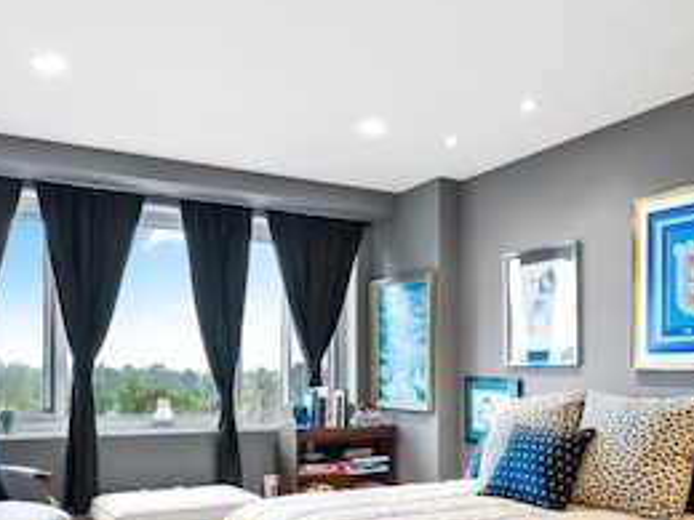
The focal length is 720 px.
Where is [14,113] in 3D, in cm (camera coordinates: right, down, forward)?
(-176, -75, 383)

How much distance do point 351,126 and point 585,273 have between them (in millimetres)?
1563

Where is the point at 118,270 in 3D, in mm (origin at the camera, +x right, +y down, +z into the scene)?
(-1512, 86, 4683)

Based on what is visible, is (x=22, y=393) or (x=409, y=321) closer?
(x=22, y=393)

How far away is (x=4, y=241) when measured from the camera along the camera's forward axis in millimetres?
4332

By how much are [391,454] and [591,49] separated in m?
3.10

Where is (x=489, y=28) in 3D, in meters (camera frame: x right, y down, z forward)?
(0.55, -0.89, 3.13)

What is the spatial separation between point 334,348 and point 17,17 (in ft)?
11.5

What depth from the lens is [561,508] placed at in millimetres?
2829

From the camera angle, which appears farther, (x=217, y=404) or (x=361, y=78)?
(x=217, y=404)

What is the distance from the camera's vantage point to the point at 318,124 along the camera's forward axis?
412 cm

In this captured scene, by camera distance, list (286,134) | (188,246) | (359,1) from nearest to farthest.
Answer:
(359,1) < (286,134) < (188,246)

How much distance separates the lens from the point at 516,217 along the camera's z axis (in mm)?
4795

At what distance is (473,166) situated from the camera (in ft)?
16.4

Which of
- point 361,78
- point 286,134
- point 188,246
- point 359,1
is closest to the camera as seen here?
point 359,1

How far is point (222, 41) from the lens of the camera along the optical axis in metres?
3.15

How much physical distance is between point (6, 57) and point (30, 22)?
0.37 m

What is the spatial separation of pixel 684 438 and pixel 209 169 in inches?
126

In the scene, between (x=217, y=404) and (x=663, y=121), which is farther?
(x=217, y=404)

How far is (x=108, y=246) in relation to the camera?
468 centimetres

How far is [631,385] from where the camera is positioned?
12.9 feet

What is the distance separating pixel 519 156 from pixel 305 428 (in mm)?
2265

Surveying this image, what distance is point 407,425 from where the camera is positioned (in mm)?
5232
